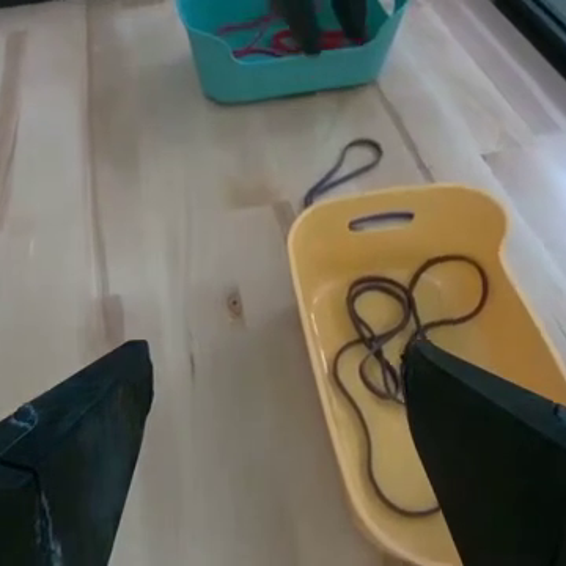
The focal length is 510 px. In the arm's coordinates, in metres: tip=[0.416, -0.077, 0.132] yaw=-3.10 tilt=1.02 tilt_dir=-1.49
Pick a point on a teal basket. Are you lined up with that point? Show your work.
Teal basket: pixel (261, 77)
Going straight down, the gripper lands at: (280, 519)
Gap right in the picture ≈ -0.001 m
Gap up in the picture ≈ 0.274 m
Picture right, in the arm's axes = (cos(yaw), sin(yaw)) = (cos(-3.10), sin(-3.10)) = (-0.999, -0.042)
Picture up, in the arm's axes = (-sin(yaw), cos(yaw)) = (0.042, -0.999)
Move = gap right · picture right + gap up · picture up = -0.001 · (-0.999, -0.042) + 0.274 · (0.042, -0.999) = (0.013, -0.274) m
Goal = tip + move = (0.416, -0.077) + (0.013, -0.274) = (0.429, -0.351) m
Distance to move = √(0.013² + (-0.274)²) = 0.274 m
Lined up (within 0.02 m)? 0.274 ≥ 0.02, so no
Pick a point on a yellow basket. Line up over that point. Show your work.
Yellow basket: pixel (370, 235)
Going straight down, the gripper lands at: (280, 519)
Gap right in the picture ≈ 0.049 m
Gap up in the picture ≈ 0.121 m
Picture right, in the arm's axes = (cos(yaw), sin(yaw)) = (cos(-3.10), sin(-3.10)) = (-0.999, -0.042)
Picture up, in the arm's axes = (-sin(yaw), cos(yaw)) = (0.042, -0.999)
Move = gap right · picture right + gap up · picture up = 0.049 · (-0.999, -0.042) + 0.121 · (0.042, -0.999) = (-0.044, -0.123) m
Goal = tip + move = (0.416, -0.077) + (-0.044, -0.123) = (0.372, -0.200) m
Distance to move = √((-0.044)² + (-0.123)²) = 0.131 m
Lined up before the move (within 0.02 m)? 0.131 ≥ 0.02, so no
